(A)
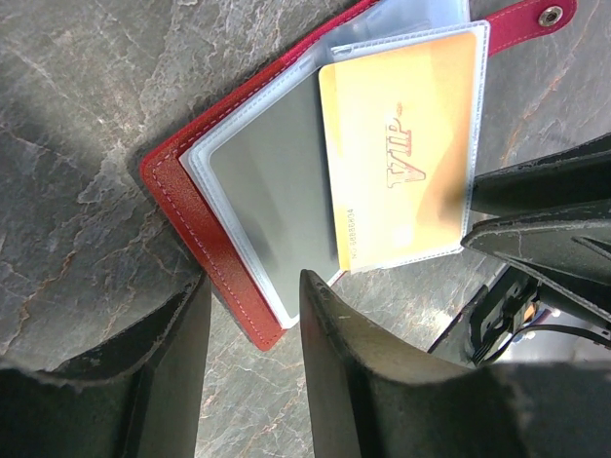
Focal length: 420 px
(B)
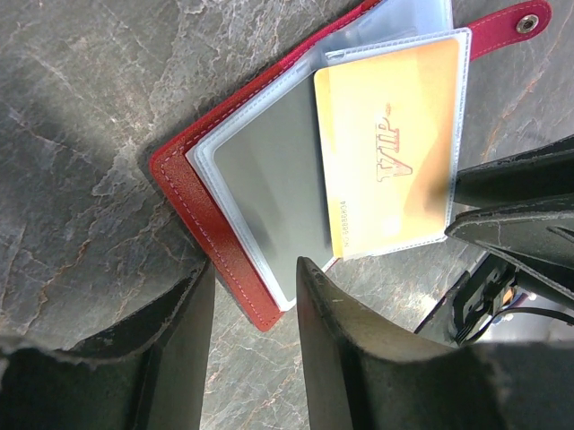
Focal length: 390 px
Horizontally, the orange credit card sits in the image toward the right.
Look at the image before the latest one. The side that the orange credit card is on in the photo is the right.
